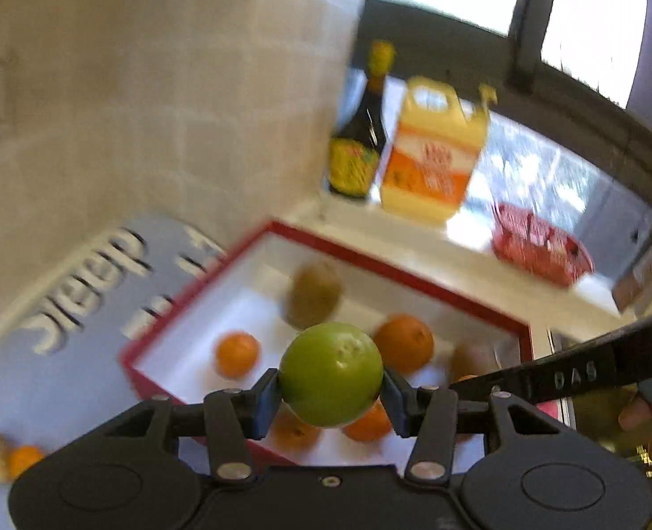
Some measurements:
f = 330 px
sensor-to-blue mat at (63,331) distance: 257 mm.
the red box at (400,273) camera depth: 324 mm.
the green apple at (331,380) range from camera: 122 mm.
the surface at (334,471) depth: 57 mm.
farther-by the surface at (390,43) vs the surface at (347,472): 372 mm.
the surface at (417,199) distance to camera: 520 mm.
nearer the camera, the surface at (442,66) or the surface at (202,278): The surface at (202,278).
